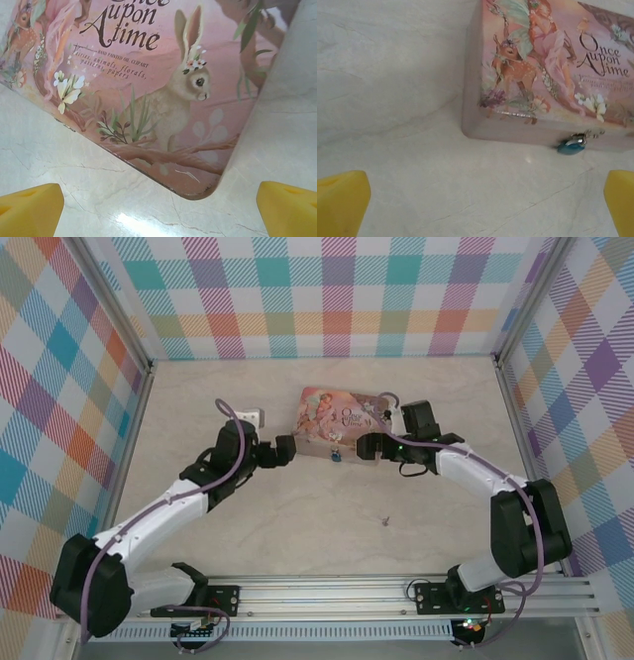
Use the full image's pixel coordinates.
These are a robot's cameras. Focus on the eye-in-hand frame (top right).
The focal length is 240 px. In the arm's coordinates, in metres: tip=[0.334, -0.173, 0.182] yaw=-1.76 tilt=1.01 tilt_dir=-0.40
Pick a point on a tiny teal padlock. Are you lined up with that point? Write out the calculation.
Tiny teal padlock: pixel (572, 145)
Going straight down, the gripper lands at: (433, 211)
Error right in the picture ≈ 0.139 m
Error up in the picture ≈ 0.064 m
Picture right, in the arm's axes = (cos(yaw), sin(yaw)) = (cos(-1.76), sin(-1.76)) = (-0.188, -0.982)
Picture up, in the arm's axes = (-sin(yaw), cos(yaw)) = (0.982, -0.188)
Move = error right × picture right + error up × picture up = 0.139 × (-0.188, -0.982) + 0.064 × (0.982, -0.188) = (0.037, -0.149) m
Goal = tip + move = (0.334, -0.173) + (0.037, -0.149) = (0.371, -0.322) m
Distance to move = √(0.037² + (-0.149)²) = 0.154 m
Lined up (within 0.02 m)? 0.154 ≥ 0.02, so no
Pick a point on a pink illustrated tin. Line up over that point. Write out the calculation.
Pink illustrated tin: pixel (566, 63)
Going straight down, the gripper lands at: (433, 211)
Error right in the picture ≈ 0.115 m
Error up in the picture ≈ 0.138 m
Picture right, in the arm's axes = (cos(yaw), sin(yaw)) = (cos(-1.76), sin(-1.76)) = (-0.188, -0.982)
Picture up, in the arm's axes = (-sin(yaw), cos(yaw)) = (0.982, -0.188)
Move = error right × picture right + error up × picture up = 0.115 × (-0.188, -0.982) + 0.138 × (0.982, -0.188) = (0.114, -0.139) m
Goal = tip + move = (0.334, -0.173) + (0.114, -0.139) = (0.448, -0.312) m
Distance to move = √(0.114² + (-0.139)²) = 0.180 m
Lined up before the move (within 0.02 m)? 0.180 ≥ 0.02, so no
